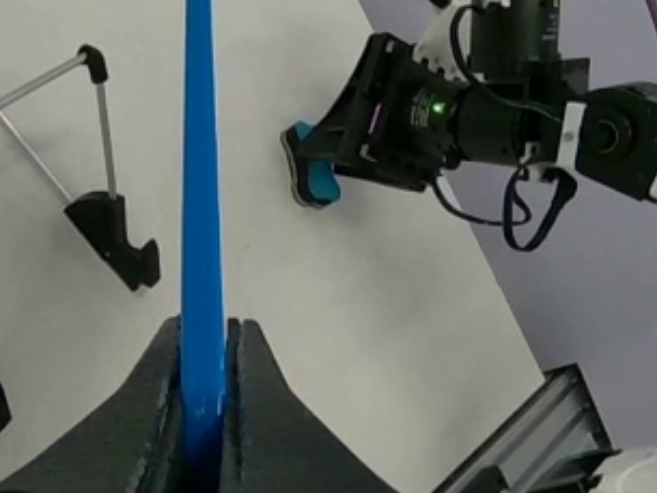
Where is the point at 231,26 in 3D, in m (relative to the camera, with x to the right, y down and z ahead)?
(-0.085, -0.190, 0.728)

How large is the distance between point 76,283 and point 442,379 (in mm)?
372

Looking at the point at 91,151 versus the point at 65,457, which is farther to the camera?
the point at 91,151

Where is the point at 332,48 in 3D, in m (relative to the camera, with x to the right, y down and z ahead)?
(0.003, -0.195, 0.837)

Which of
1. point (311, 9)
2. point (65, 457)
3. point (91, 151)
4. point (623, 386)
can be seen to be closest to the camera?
point (65, 457)

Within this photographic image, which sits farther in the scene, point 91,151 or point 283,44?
point 283,44

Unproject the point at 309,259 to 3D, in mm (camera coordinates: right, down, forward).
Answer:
(-17, 10, 692)

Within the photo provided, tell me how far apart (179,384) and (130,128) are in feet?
1.695

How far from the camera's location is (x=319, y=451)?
0.289ft

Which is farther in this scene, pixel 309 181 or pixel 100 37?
pixel 309 181

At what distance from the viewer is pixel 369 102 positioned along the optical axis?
643 mm

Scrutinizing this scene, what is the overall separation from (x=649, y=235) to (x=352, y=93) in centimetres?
36.5

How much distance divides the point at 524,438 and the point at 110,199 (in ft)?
1.614

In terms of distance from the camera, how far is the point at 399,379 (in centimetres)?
72.2

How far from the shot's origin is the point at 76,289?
1.695 ft

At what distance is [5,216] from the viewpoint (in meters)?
0.498

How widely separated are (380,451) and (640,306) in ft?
1.166

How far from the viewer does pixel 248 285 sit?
630mm

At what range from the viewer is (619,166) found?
0.525m

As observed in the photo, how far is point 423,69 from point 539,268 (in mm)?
368

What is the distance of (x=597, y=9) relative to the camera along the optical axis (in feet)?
2.708

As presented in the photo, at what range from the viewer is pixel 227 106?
68.8cm

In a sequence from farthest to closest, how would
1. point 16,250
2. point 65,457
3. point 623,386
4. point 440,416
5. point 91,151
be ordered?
point 623,386 > point 440,416 > point 91,151 > point 16,250 > point 65,457
